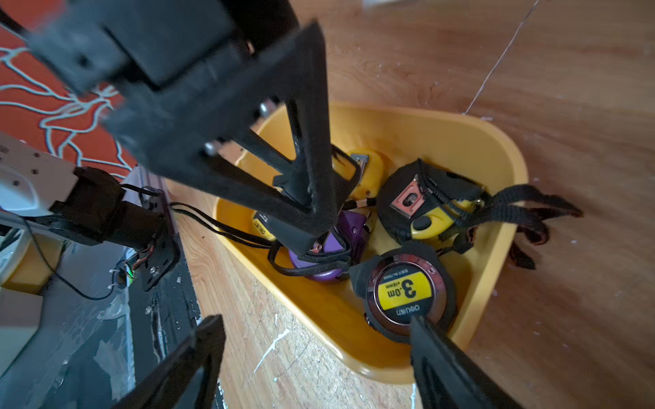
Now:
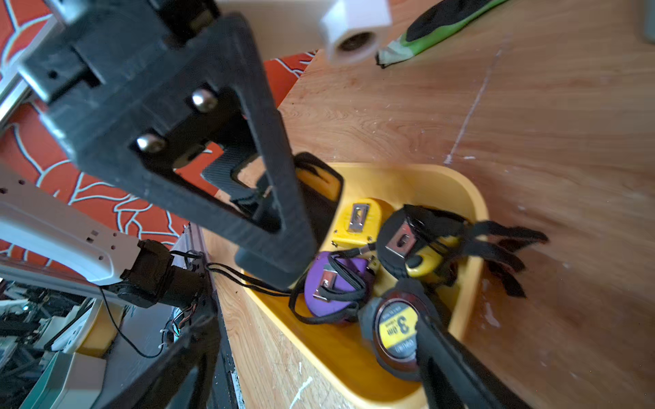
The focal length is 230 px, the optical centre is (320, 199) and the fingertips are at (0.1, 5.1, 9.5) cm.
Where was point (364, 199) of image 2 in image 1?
[364, 150]
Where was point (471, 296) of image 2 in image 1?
[500, 266]
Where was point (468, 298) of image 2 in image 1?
[497, 269]
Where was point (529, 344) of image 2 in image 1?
[522, 313]
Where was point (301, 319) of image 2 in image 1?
[281, 271]
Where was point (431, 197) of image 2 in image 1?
[445, 155]
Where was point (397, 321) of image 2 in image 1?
[402, 284]
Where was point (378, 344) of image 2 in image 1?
[374, 304]
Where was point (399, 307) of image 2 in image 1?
[406, 270]
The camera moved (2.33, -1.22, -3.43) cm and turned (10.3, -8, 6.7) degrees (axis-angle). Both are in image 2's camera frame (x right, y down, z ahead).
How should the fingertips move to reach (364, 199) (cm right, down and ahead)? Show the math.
Same point in image 1: (364, 150)
Lens distortion: small
Corrected for the turn = (364, 150) rotated by (-10.3, 8, -6.7) degrees = (393, 184)
Parallax in x = 393 - 364 = 29 px
Pixels from centre = 393 - 320 = 73 px
Depth = (focal length * move right - pixels from centre * move ahead) / parallax = (230 * 2.33 - 73 * (-3.43)) / 29 = (535.9 - (-250.39)) / 29 = 786.29 / 29 = 27.1 cm
Right of the camera = (x - centre x) * depth / focal length = (364 - 320) * 27.1 / 230 = 5.2 cm
Down from the camera = (y - centre y) * depth / focal length = (199 - 199) * 27.1 / 230 = 0.0 cm
From the fingertips = (right, down, depth) - fingertips = (5.2, 0.0, 27.1) - (0.1, 5.1, 9.5) = (5.1, -5.1, 17.6) cm
Would closing now pinch that exact spot? no
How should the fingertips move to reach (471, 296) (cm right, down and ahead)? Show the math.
Same point in image 1: (500, 266)
Lens distortion: small
Corrected for the turn = (500, 266) rotated by (-10.3, 8, -6.7) degrees = (586, 298)
Parallax in x = 586 - 471 = 115 px
Pixels from centre = 586 - 320 = 266 px
Depth = (focal length * move right - pixels from centre * move ahead) / parallax = (230 * 2.33 - 266 * (-3.43)) / 115 = (535.9 - (-912.38)) / 115 = 1448.28 / 115 = 12.6 cm
Right of the camera ≈ 8.3 cm
Down from the camera ≈ 5.0 cm
From the fingertips = (right, down, depth) - fingertips = (8.3, 5.0, 12.6) - (0.1, 5.1, 9.5) = (8.2, -0.1, 3.1) cm
Would closing now pinch that exact spot? no
